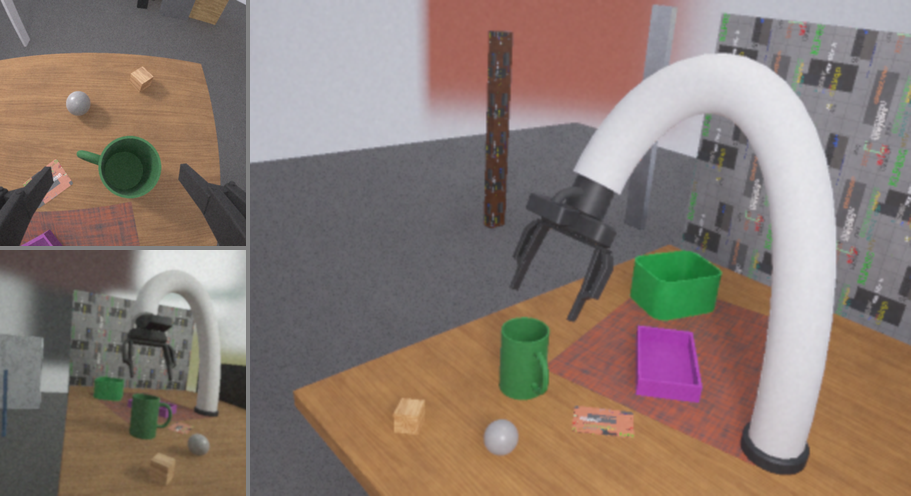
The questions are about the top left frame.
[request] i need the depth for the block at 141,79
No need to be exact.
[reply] about 29cm
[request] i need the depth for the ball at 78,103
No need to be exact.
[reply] about 25cm
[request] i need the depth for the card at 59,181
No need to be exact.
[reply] about 25cm
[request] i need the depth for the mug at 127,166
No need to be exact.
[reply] about 26cm
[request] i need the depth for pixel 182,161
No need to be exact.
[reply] about 27cm
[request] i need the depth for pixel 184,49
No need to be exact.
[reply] about 164cm
